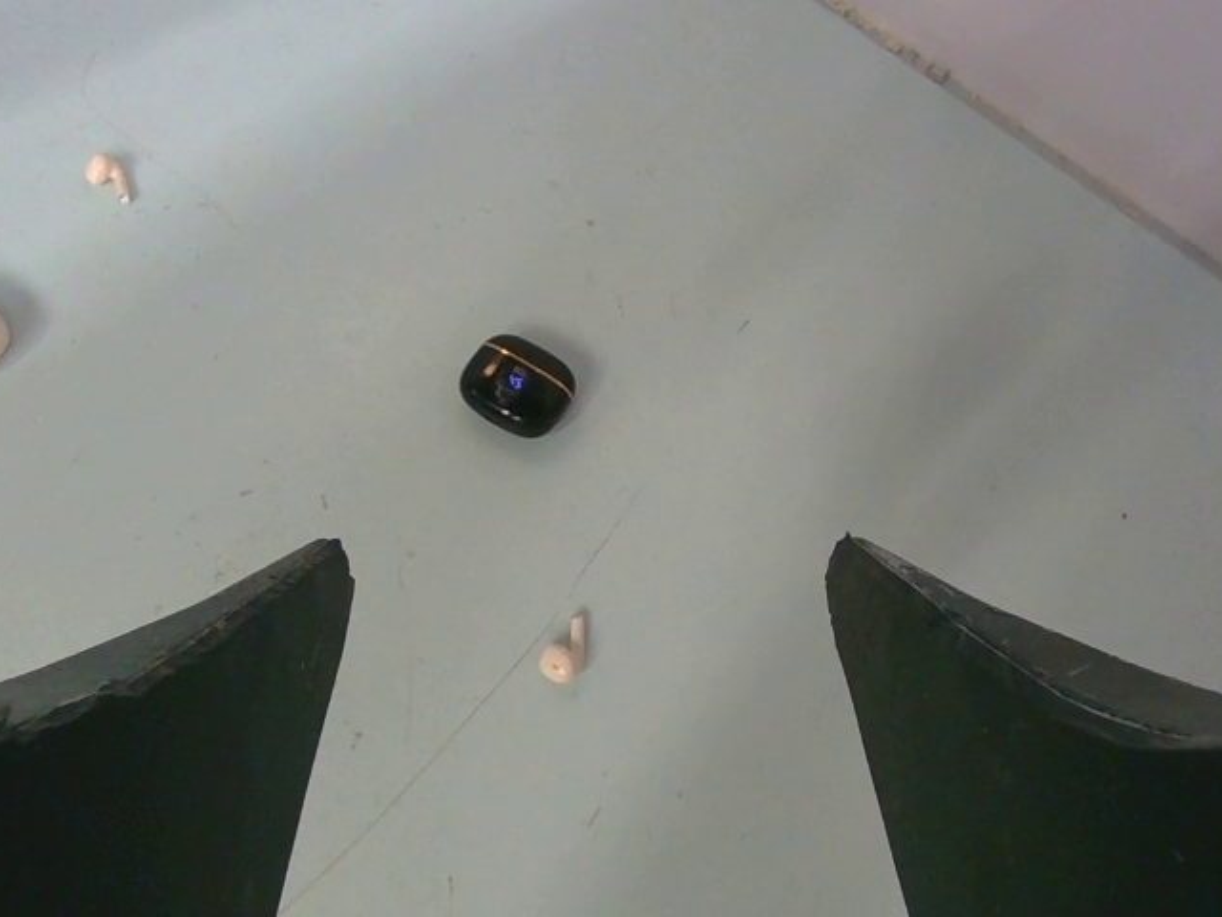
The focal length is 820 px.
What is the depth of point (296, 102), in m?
0.484
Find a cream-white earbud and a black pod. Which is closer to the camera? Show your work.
Cream-white earbud: at (564, 654), depth ≈ 35.9 cm
Black pod: at (514, 377), depth ≈ 39.6 cm
Compare the depths: 35.9 < 39.6
Closer to the camera: cream-white earbud
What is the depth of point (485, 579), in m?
0.380
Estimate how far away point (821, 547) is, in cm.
39.8
